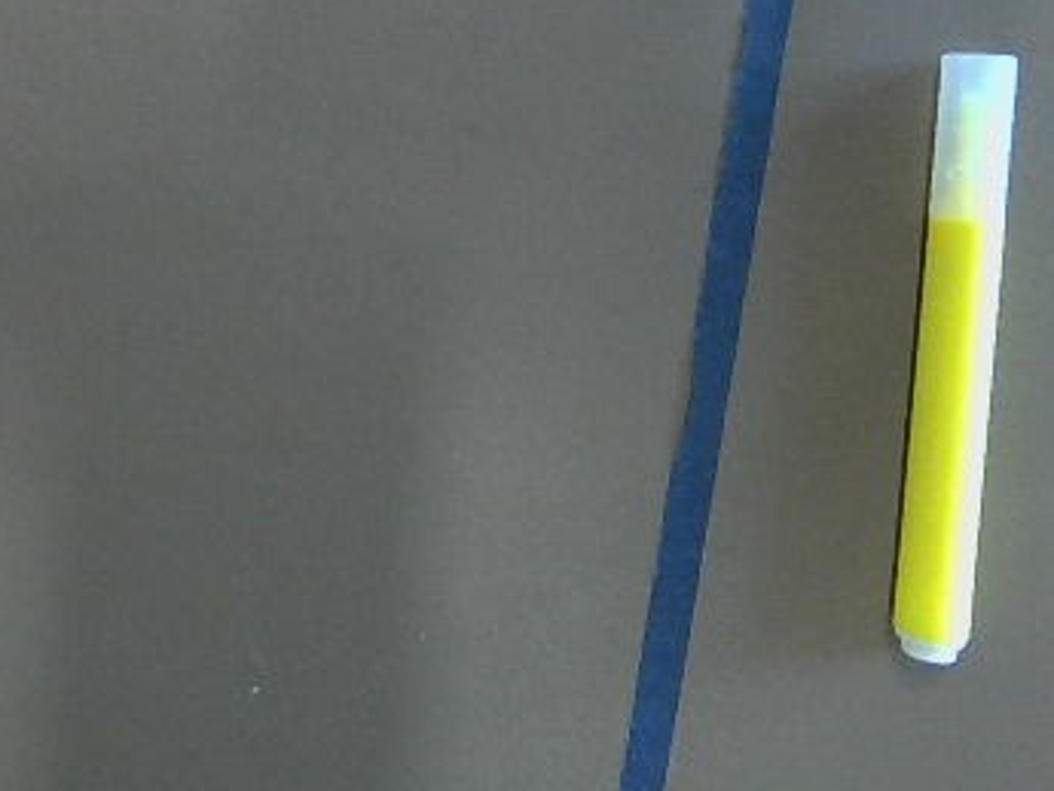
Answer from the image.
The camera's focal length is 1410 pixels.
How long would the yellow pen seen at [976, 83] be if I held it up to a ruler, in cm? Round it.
13 centimetres
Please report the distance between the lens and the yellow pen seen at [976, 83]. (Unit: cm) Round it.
30 centimetres
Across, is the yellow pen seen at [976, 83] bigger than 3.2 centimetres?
no
